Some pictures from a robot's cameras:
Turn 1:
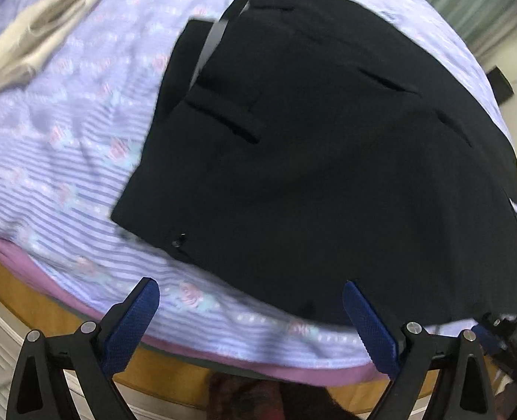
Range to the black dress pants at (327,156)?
~14 cm.

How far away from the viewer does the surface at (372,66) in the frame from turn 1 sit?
~18 cm.

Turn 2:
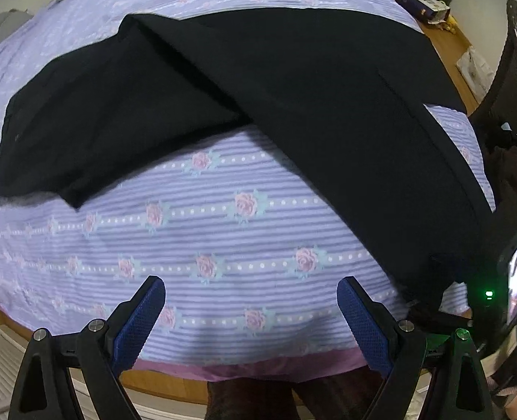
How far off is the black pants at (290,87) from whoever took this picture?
~22 cm.

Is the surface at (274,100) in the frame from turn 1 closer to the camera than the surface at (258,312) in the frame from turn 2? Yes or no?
Yes.

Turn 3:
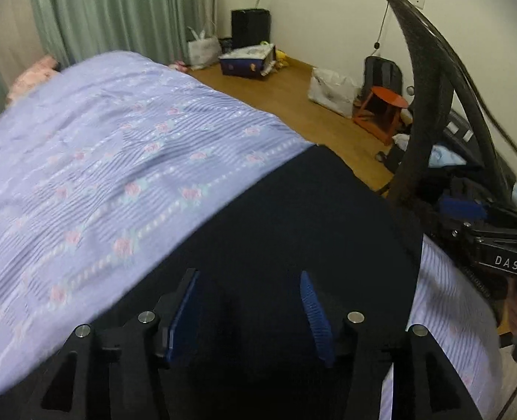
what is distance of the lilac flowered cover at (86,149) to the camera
~26 cm.

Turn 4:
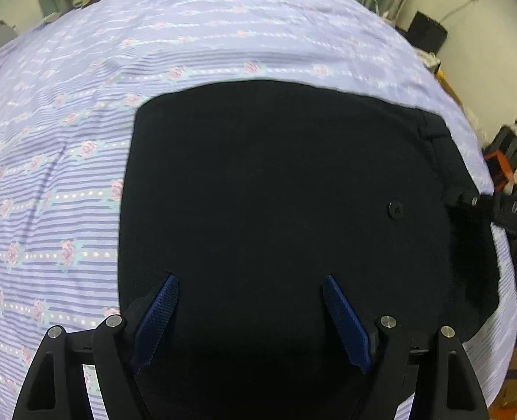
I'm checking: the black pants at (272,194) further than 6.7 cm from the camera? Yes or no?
Yes.

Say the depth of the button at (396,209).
~15 cm.

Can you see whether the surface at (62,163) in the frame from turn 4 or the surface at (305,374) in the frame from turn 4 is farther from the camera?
The surface at (62,163) in the frame from turn 4.

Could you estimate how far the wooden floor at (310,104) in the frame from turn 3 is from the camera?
~135 cm.

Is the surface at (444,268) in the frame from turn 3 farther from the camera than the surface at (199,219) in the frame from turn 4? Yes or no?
Yes.

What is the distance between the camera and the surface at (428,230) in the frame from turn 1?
~16 cm.

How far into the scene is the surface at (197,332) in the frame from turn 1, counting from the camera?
~15 cm.

